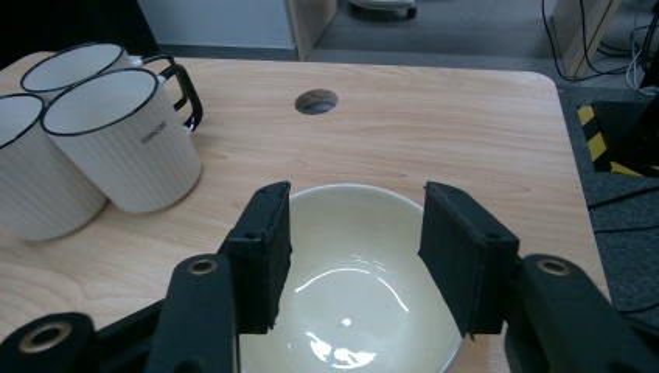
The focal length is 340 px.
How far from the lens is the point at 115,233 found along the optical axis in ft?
0.951

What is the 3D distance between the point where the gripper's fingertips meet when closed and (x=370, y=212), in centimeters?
9.6

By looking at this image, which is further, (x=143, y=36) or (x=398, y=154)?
(x=143, y=36)

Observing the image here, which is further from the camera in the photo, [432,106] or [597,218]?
[597,218]

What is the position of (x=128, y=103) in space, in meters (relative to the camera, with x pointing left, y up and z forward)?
(0.175, 0.073, 0.294)

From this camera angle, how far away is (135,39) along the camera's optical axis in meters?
1.445

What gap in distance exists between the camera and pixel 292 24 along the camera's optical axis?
4.928 feet

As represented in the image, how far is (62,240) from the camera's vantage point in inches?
11.47

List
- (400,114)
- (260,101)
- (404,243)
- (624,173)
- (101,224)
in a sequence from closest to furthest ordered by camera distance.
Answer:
(404,243), (101,224), (400,114), (260,101), (624,173)

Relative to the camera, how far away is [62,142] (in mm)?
234

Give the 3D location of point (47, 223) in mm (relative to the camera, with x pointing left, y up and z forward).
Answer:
(231, -30, 275)

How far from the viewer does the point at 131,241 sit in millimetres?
282

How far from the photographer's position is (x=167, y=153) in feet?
0.889

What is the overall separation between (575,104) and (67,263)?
152.2cm

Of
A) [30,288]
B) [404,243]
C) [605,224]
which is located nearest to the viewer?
[404,243]

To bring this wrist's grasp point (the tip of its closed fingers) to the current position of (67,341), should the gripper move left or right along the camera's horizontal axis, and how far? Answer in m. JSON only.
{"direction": "left", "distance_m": 0.049}

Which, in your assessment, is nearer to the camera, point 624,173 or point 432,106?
point 432,106

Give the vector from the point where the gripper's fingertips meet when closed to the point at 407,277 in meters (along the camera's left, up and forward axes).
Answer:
(-0.041, -0.050, 0.097)

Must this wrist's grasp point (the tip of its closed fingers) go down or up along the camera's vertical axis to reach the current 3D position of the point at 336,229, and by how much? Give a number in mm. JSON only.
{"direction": "down", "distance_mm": 21}

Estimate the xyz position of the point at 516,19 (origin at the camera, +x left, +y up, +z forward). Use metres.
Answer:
(-0.931, 0.825, 1.654)

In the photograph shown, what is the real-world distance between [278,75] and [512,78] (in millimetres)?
274

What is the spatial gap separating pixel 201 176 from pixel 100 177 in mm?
85

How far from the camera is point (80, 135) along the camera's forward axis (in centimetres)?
22.7

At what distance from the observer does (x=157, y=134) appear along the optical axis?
0.845 feet

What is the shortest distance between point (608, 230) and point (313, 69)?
935 millimetres

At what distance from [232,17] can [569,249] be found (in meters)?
1.677

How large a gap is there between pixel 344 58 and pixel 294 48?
239mm
